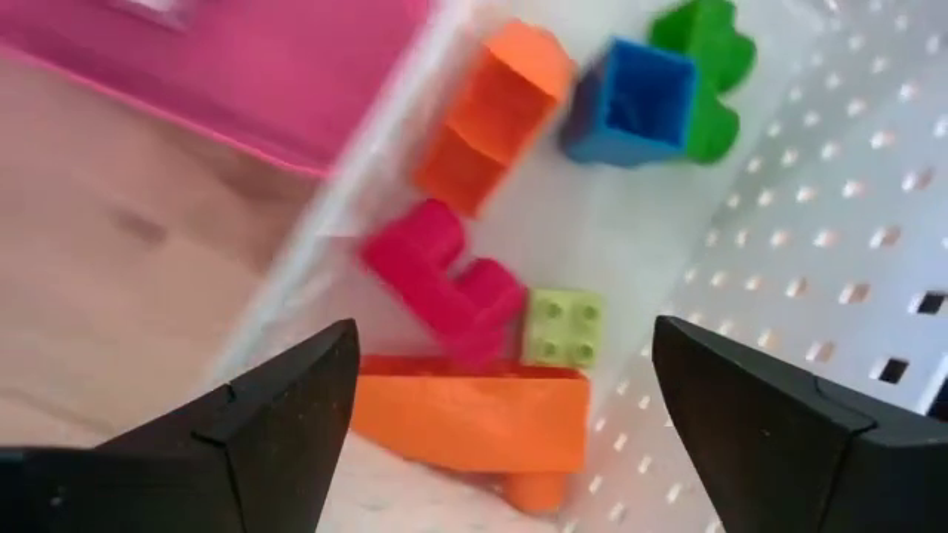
Along the tool's pointing axis, how far past the tip is the magenta brick at (446, 282)?
1. 8 cm 2. 4 cm 3. 15 cm 4. 2 cm
Answer: 1
In the gripper's own frame, what is the left/right and up/down move toward the long orange brick at (471, 419)?
1. left: 1 cm, then up: 7 cm 2. left: 1 cm, then down: 7 cm
Answer: 2
If I want the fingers aimed exactly at the blue brick at (636, 101), how do I shift them without going forward?
1. left: 5 cm, then up: 5 cm 2. left: 5 cm, then down: 5 cm 3. right: 5 cm, then up: 5 cm 4. right: 5 cm, then down: 5 cm
Answer: 3
You're trying to reach the lime brick at (563, 326). Move left or right?
1. left 2. right
Answer: 2
Compute the x-y correction (end-effector frame, no approach) needed to point the gripper at the green brick at (710, 61).
1. left: 8 cm, then up: 6 cm 2. right: 8 cm, then up: 6 cm 3. right: 8 cm, then down: 6 cm 4. left: 8 cm, then down: 6 cm
Answer: 2
Measured only along the gripper's pointing direction, how far away from the fingertips is the blue brick at (636, 101)?
1. 19 cm 2. 10 cm 3. 34 cm
Answer: 2
Estimate how much forward motion is left before the fingertips draw even with the long orange brick at (471, 419).
1. 6 cm 2. 13 cm 3. 19 cm 4. 9 cm
Answer: 1
